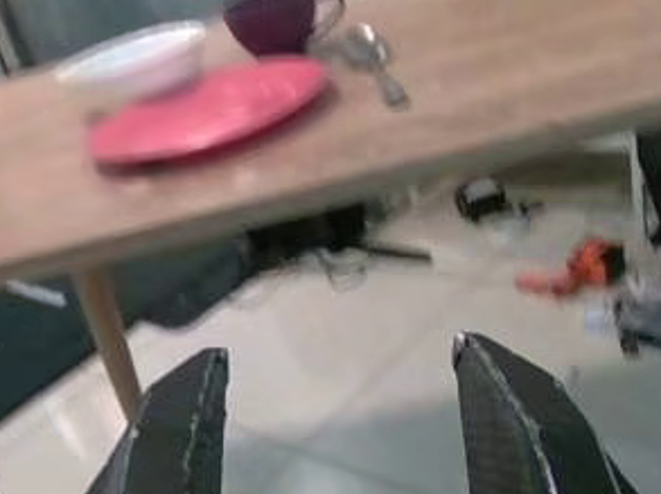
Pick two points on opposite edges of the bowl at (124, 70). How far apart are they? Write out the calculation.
Real size ~ 13.4 cm
Edge pixels: (68, 89), (201, 45)
Size in pixels = sqrt((201 - 68)**2 + (89 - 45)**2) = 140 px
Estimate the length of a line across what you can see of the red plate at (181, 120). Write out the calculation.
Real size ~ 20.9 cm
Edge pixels: (90, 151), (323, 73)
Size in pixels = sqrt((323 - 90)**2 + (151 - 73)**2) = 246 px
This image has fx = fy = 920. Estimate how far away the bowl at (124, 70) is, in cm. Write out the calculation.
Depth = focal length * real size / size in pixels = 920 * 13.4 / 140 = 88.1 cm
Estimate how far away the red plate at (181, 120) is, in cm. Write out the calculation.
Depth = focal length * real size / size in pixels = 920 * 20.9 / 246 = 78.2 cm
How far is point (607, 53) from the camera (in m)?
0.673
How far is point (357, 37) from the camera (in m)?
0.829
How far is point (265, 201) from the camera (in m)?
0.616
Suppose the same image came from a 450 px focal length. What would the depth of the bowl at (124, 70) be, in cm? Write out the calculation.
Depth = focal length * real size / size in pixels = 450 * 13.4 / 140 = 43.1 cm
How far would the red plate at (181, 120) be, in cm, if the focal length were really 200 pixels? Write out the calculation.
Depth = focal length * real size / size in pixels = 200 * 20.9 / 246 = 17.0 cm
